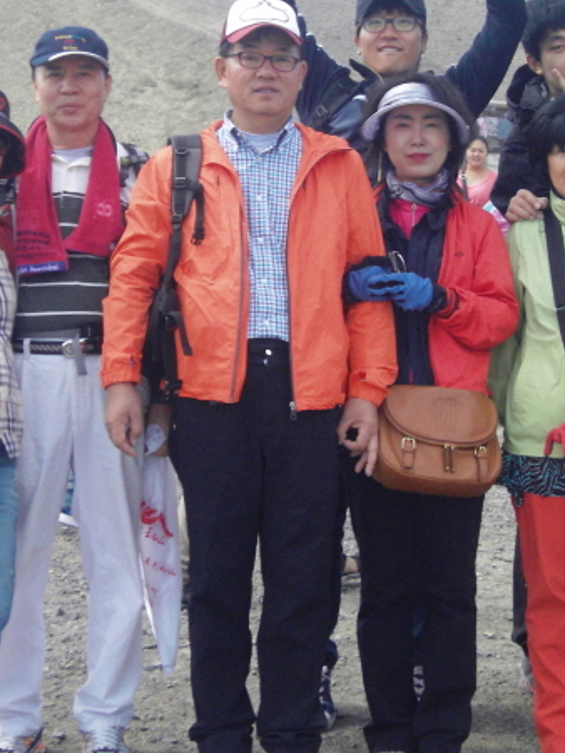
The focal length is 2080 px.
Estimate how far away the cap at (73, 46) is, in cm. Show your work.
Edge pixels: (34, 47), (108, 50)
Physical size ~ 17.0 cm
Size in pixels = sqrt((108 - 34)**2 + (50 - 47)**2) = 74 px
Depth = focal length * physical size / size in pixels = 2080 * 17.0 / 74 = 477.8 cm
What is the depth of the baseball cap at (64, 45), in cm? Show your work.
Edge pixels: (34, 46), (108, 48)
Physical size ~ 16.9 cm
Size in pixels = sqrt((108 - 34)**2 + (48 - 46)**2) = 74 px
Depth = focal length * physical size / size in pixels = 2080 * 16.9 / 74 = 475.0 cm
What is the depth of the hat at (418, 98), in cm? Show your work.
Edge pixels: (362, 125), (470, 131)
Physical size ~ 24.2 cm
Size in pixels = sqrt((470 - 362)**2 + (131 - 125)**2) = 108 px
Depth = focal length * physical size / size in pixels = 2080 * 24.2 / 108 = 466.1 cm
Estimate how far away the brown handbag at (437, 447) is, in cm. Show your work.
Edge pixels: (378, 440), (499, 441)
Physical size ~ 26.0 cm
Size in pixels = sqrt((499 - 378)**2 + (441 - 440)**2) = 121 px
Depth = focal length * physical size / size in pixels = 2080 * 26.0 / 121 = 446.9 cm
